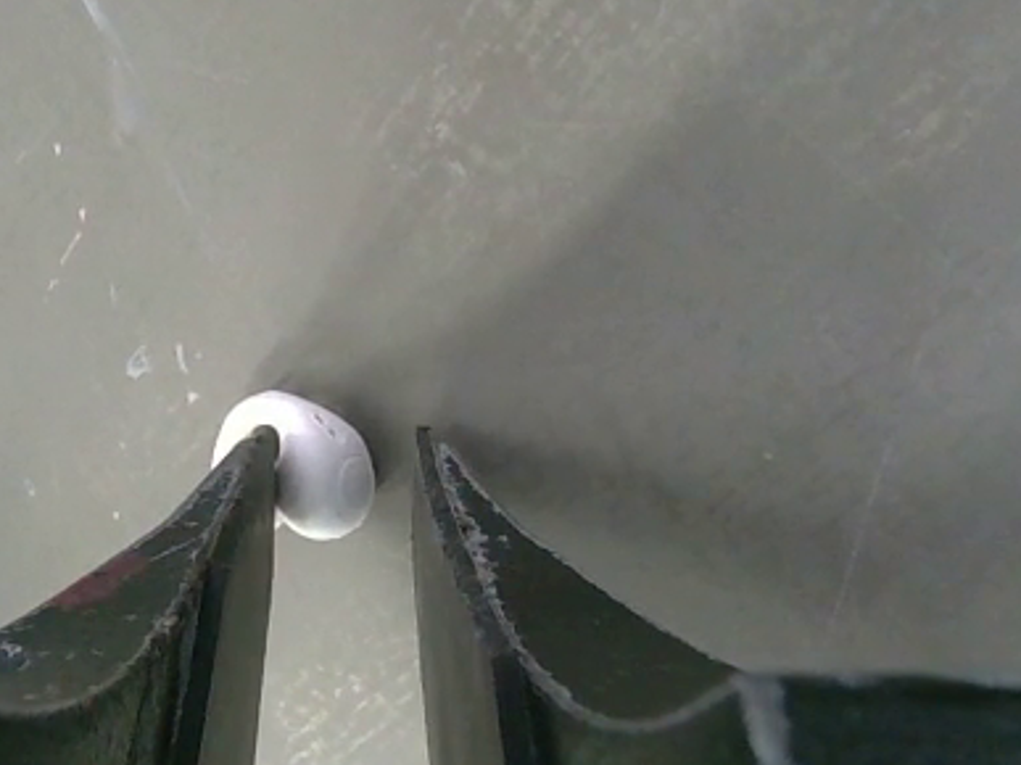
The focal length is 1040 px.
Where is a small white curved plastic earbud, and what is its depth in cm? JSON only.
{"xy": [323, 452], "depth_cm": 15.2}
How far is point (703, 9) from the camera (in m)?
0.118
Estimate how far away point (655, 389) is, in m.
0.131
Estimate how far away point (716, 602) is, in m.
0.132
